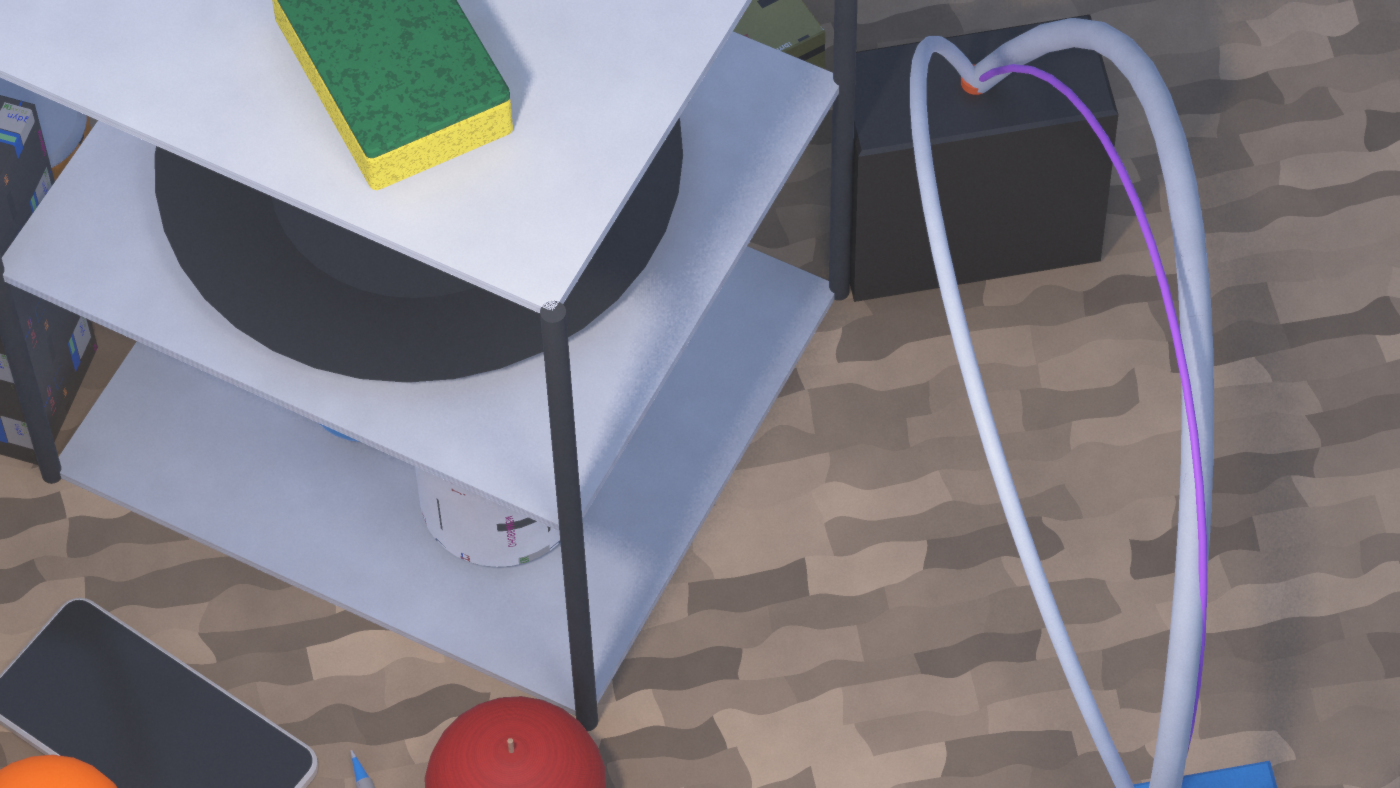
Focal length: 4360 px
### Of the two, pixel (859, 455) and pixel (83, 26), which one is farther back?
pixel (859, 455)

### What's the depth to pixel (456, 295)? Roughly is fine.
about 196 cm

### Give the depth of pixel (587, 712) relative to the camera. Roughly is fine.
about 205 cm

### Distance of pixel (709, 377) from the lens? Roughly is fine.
about 216 cm

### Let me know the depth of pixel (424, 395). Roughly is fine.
about 194 cm

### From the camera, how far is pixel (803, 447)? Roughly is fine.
about 214 cm

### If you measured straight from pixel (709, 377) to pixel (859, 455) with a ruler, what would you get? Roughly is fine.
about 8 cm

